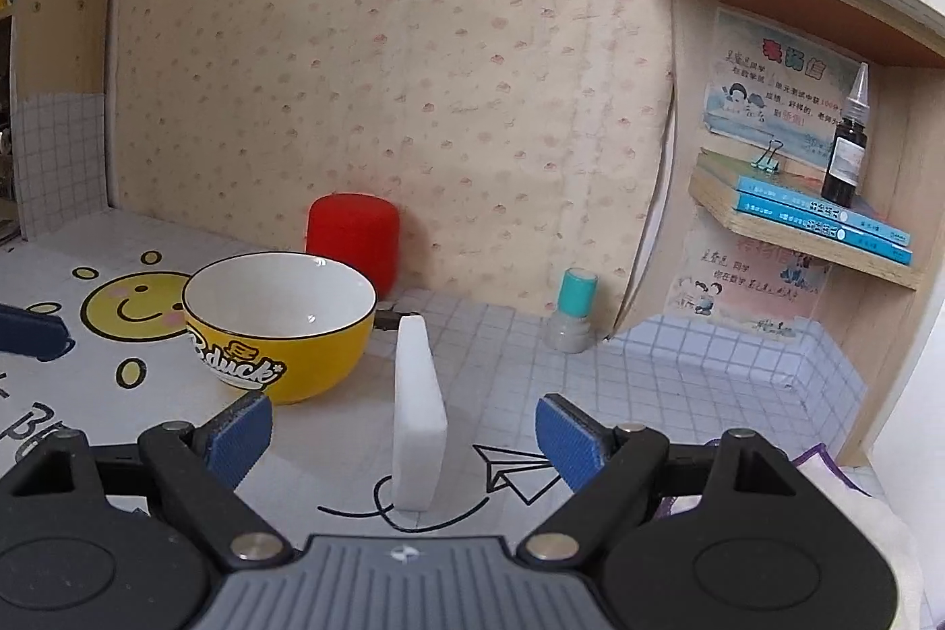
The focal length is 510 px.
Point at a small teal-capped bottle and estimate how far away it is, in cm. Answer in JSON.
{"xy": [572, 313], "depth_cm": 38.0}
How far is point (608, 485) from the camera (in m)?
0.073
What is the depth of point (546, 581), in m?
0.048
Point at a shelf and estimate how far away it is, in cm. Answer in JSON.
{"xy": [813, 248], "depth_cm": 22.0}
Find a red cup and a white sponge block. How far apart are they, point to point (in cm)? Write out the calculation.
Red cup: pixel (353, 231), depth ~ 39.6 cm
White sponge block: pixel (419, 420), depth ~ 21.4 cm
Gap across the image ~ 11.1 cm
Depth gap = 39.6 - 21.4 = 18.2 cm
Distance = sqrt(gap across the image**2 + depth gap**2) = sqrt(11.1**2 + 18.2**2) = 21.3 cm
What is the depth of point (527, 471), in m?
0.265
